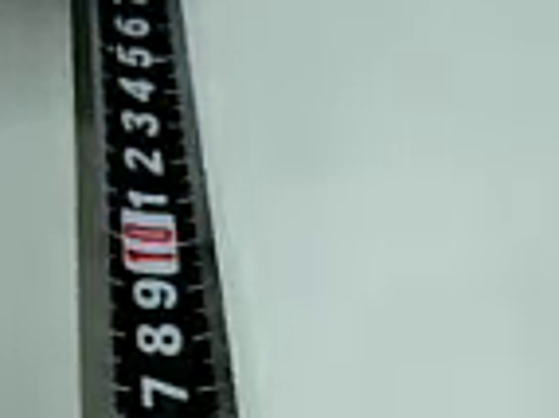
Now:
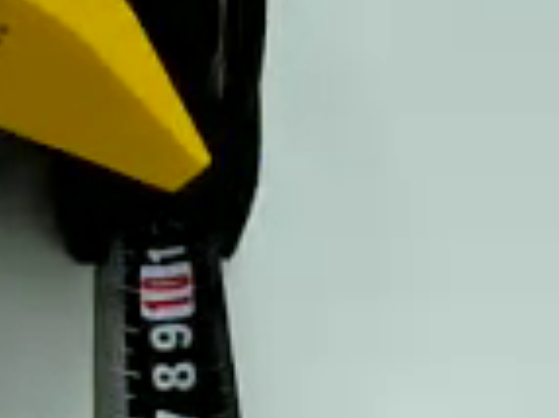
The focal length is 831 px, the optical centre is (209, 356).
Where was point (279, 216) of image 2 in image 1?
out of view
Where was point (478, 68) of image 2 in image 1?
out of view
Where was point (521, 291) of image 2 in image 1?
[457, 11]
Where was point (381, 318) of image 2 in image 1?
[331, 29]
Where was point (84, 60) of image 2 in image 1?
out of view
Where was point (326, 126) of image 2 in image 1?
out of view
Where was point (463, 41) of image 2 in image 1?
out of view
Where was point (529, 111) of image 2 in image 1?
out of view
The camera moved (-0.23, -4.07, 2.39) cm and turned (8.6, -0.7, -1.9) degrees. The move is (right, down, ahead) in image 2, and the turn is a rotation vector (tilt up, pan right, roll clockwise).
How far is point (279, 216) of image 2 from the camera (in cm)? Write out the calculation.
Match in image 1: out of view, so can't triangulate
Depth ≈ 18.6 cm
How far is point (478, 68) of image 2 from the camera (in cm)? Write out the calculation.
Match in image 1: out of view, so can't triangulate
Depth ≈ 21.3 cm
